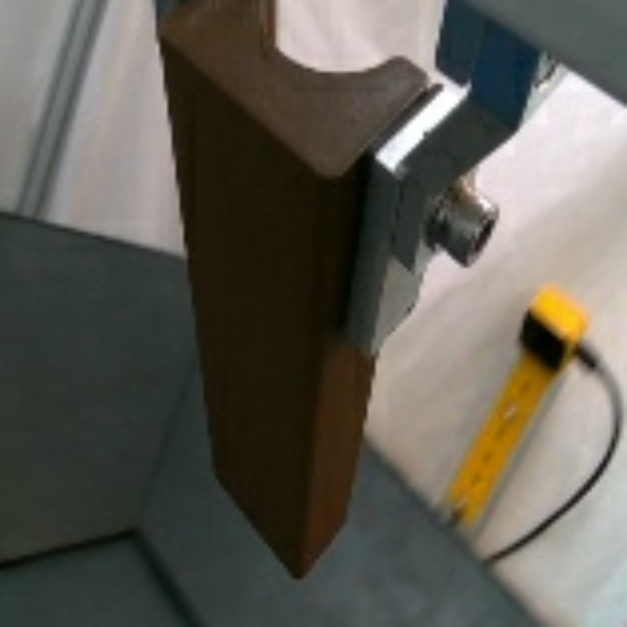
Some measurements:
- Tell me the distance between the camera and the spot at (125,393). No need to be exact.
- 57 centimetres.
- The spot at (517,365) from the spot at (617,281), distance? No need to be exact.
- 10 centimetres.
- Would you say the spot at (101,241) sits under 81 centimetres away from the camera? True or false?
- True.
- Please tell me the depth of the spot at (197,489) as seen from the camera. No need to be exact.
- 58 centimetres.
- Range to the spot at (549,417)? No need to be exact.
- 62 centimetres.
